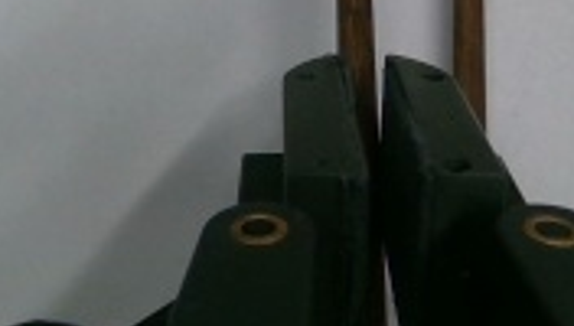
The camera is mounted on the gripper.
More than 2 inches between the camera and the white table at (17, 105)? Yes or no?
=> yes
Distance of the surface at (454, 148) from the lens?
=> It's about 3.1 inches away.
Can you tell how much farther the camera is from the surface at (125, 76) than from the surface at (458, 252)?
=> Approximately 2.2 inches.
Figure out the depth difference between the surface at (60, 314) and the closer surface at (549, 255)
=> Around 2.1 inches, I think.
